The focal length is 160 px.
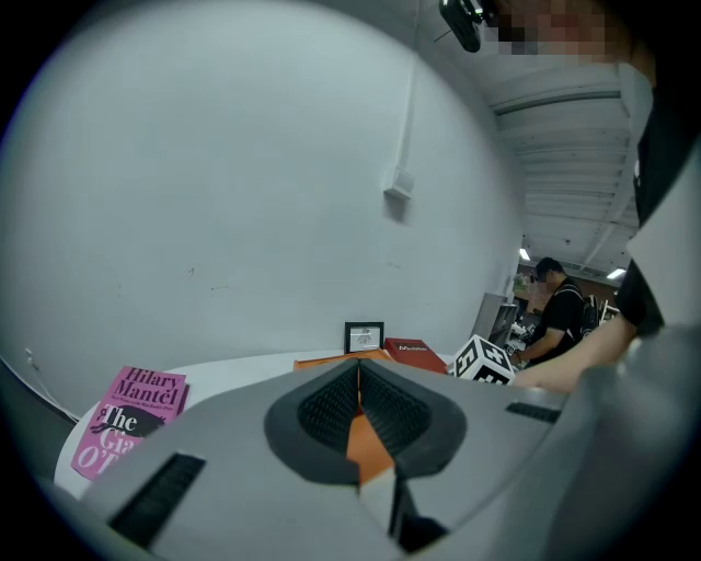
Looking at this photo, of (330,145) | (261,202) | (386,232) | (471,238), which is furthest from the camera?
(471,238)

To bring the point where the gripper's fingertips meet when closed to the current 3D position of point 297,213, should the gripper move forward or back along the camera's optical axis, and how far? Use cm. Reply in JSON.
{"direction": "forward", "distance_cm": 28.6}

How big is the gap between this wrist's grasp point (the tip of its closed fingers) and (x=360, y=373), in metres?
0.013

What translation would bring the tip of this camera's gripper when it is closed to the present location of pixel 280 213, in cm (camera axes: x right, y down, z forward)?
(-18.7, -22.0, 26.9)

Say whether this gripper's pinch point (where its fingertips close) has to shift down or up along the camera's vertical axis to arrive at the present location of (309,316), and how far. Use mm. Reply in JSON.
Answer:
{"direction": "down", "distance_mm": 55}

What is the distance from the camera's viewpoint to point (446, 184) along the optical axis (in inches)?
24.01

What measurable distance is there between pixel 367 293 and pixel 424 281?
281 mm

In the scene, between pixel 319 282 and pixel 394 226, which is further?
pixel 394 226

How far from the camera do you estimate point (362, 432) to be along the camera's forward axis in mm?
254

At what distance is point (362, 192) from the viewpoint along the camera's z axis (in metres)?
0.458

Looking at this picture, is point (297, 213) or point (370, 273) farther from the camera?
point (370, 273)

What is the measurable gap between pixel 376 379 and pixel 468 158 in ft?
3.558

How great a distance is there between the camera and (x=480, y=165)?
721 mm

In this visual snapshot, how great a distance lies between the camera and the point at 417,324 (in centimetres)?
70.8

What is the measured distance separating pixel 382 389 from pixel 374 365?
0.065ft

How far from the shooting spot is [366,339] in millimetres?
552

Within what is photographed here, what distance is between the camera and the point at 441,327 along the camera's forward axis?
0.815m

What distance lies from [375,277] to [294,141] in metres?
0.465

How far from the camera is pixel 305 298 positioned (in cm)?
45.6

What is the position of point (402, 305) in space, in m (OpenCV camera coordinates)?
(0.198, 0.102, 0.633)

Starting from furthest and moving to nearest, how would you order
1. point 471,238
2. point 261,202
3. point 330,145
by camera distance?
1. point 471,238
2. point 330,145
3. point 261,202

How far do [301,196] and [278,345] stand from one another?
0.423 m

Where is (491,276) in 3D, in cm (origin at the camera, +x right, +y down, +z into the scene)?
(103.8, -2.0, 102.6)

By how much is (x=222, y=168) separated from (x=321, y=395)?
487 millimetres

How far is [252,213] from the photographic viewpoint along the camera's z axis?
1.145ft

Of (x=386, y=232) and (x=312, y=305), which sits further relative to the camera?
(x=386, y=232)

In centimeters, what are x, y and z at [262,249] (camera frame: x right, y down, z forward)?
(-22.4, -7.5, 37.9)
